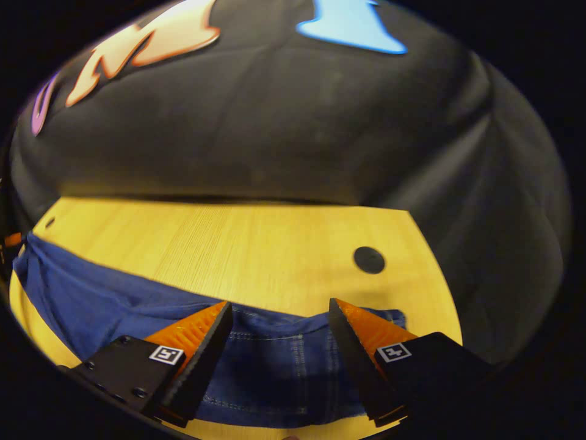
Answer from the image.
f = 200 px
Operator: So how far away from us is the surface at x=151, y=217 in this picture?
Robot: ~29.9 cm.
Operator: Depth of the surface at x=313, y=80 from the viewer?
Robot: ~18.0 cm.
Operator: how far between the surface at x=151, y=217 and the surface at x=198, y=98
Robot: ~25.7 cm.
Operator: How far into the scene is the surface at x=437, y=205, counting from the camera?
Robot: ~39.8 cm.
